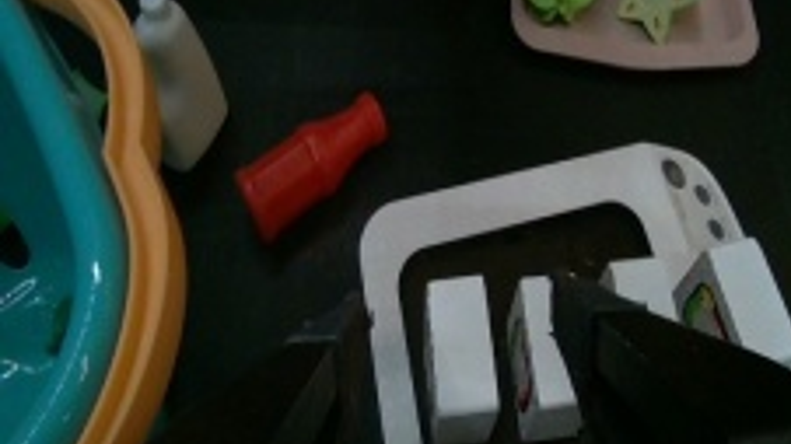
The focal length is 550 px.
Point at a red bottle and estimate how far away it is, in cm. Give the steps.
Location: (309, 166)
Edges: (250, 207), (384, 113)
Span in pixels = √((384 - 250)² + (207 - 113)²) = 164 px
True span ≈ 7.2 cm
Distance from the camera = focal length × true span / span in pixels = 550 × 7.2 / 164 = 24.1 cm
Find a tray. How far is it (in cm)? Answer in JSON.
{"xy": [719, 33], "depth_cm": 33.2}
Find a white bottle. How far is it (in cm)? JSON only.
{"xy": [187, 89], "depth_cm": 25.6}
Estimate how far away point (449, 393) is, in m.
0.175
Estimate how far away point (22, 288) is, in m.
0.246
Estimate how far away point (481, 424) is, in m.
0.186
